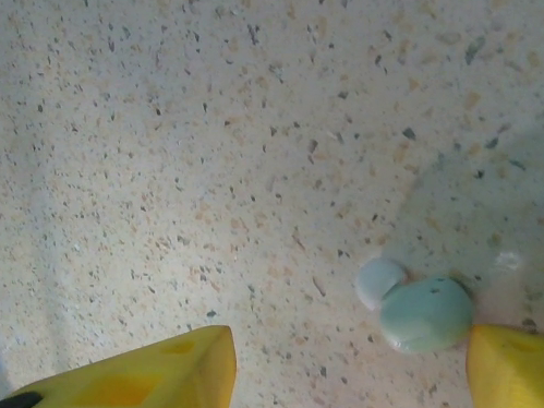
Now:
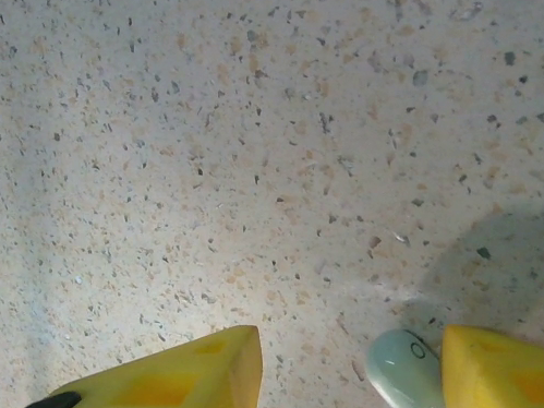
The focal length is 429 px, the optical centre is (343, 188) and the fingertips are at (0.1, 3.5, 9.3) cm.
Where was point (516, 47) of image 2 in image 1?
out of view
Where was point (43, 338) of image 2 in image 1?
[58, 313]
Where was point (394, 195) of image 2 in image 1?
[321, 93]
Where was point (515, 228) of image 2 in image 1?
[433, 100]
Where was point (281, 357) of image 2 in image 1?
[251, 286]
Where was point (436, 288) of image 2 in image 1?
[373, 182]
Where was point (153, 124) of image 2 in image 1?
[114, 75]
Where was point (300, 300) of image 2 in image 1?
[259, 223]
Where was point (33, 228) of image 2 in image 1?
[34, 204]
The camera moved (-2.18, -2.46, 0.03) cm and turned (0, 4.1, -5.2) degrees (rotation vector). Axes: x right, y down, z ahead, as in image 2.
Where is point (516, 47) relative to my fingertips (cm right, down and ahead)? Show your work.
Match in image 1: out of view, so can't triangulate
Estimated depth ≈ 7.9 cm
Right of the camera = (x - centre x) * depth / focal length = (516 - 343) * 7.9 / 429 = 3.2 cm
Down from the camera = (y - centre y) * depth / focal length = (47 - 188) * 7.9 / 429 = -2.6 cm
From the fingertips = (right, down, depth) - fingertips = (3.2, -2.6, 7.9) - (0.1, 3.5, 9.3) = (3.1, -6.1, -1.4) cm
Between the fingers? no
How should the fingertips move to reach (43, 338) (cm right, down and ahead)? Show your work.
Match in image 1: (58, 313)
Lens distortion: small
Without the rotation = (58, 313) rotated by (0, -4.1, 5.2) degrees = (1, 291)
Parallax in y = 291 - 338 = -47 px
Pixels from centre = 291 - 188 = 103 px
Depth = (focal length * move down - pixels from centre * move ahead) / parallax = (429 * (-2.46) - 103 * 0.03) / (-47) = (-1055.34 - 3.09) / (-47) = -1058.43 / (-47) = 22.5 cm
Right of the camera ≈ -16.0 cm
Down from the camera ≈ 8.0 cm
From the fingertips = (right, down, depth) - fingertips = (-16.0, 8.0, 22.5) - (0.1, 3.5, 9.3) = (-16.1, 4.5, 13.2) cm
Between the fingers? no
